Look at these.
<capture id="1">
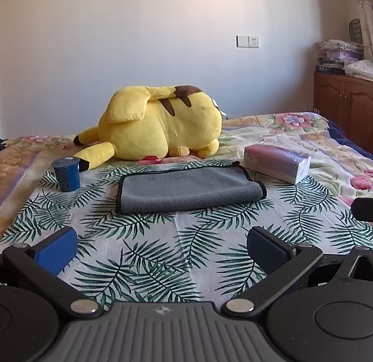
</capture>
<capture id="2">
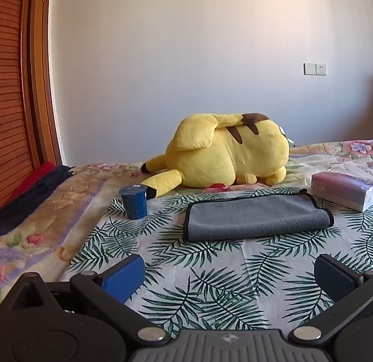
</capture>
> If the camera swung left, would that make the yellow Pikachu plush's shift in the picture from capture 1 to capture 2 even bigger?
Yes.
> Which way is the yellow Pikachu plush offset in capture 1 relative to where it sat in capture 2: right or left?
Left.
